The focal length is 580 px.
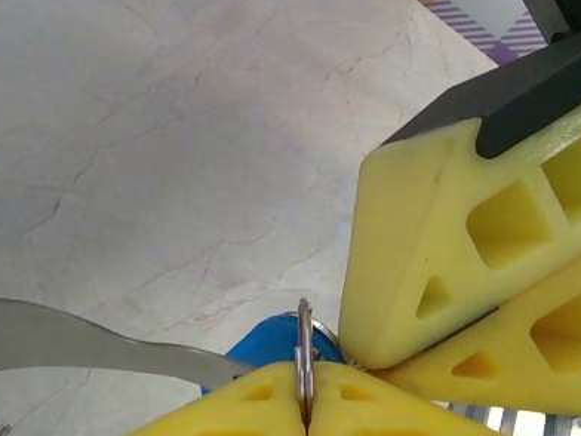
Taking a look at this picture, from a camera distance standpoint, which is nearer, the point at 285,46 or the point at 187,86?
the point at 187,86

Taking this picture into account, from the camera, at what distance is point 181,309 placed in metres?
0.299

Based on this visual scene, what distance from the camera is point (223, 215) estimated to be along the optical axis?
0.340 meters

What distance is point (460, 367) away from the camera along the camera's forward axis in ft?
0.289

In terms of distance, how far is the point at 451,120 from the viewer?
0.286 ft

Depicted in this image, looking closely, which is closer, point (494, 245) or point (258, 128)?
point (494, 245)

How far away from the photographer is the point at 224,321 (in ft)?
1.004

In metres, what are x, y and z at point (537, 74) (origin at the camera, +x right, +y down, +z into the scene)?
(0.036, -0.021, 0.082)

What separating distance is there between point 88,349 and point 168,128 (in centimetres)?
14.6

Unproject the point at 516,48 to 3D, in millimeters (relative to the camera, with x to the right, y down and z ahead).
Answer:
(262, -197, 655)

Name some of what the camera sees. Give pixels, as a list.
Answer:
- silver blade (30, 341)
- keyring (304, 338)
- blue key (267, 346)

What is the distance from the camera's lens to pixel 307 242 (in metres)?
0.358

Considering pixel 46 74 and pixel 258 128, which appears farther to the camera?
pixel 258 128

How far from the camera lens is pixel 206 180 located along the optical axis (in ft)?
1.142

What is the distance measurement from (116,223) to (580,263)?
26.0 cm

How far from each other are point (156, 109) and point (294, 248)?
0.397ft

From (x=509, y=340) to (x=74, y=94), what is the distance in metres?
0.311

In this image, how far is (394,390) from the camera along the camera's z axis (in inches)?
3.18
